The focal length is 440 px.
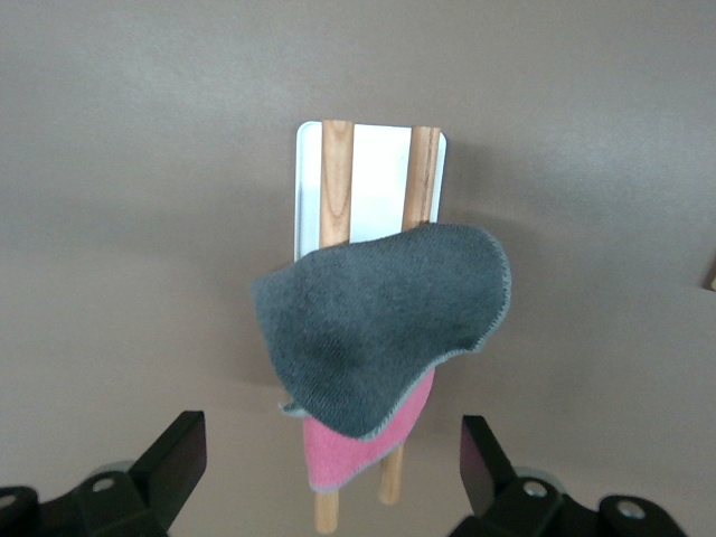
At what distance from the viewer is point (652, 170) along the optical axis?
31.8 centimetres

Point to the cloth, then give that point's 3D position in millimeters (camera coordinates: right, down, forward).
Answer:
[386, 324], at (12, 26, 214)

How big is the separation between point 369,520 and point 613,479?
23.6cm

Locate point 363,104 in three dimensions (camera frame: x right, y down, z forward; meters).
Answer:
(0.001, -0.119, 0.305)

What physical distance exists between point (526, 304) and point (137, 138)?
12.75 inches

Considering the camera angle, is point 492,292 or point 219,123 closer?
point 492,292

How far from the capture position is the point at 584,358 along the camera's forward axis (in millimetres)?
367

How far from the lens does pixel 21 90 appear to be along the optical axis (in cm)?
30.2

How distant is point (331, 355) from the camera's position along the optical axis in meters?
0.213

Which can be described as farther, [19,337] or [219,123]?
[19,337]

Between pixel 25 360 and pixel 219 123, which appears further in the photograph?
pixel 25 360

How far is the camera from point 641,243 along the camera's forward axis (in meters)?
0.336

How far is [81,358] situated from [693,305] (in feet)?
1.685

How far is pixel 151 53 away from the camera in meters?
0.295

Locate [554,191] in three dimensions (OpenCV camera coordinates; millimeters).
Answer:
(145, -61, 324)

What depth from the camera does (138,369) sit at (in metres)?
0.371

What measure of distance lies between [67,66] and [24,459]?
1.147 ft

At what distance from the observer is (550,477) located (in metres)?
0.406

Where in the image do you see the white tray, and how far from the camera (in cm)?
(374, 168), 31.1 cm
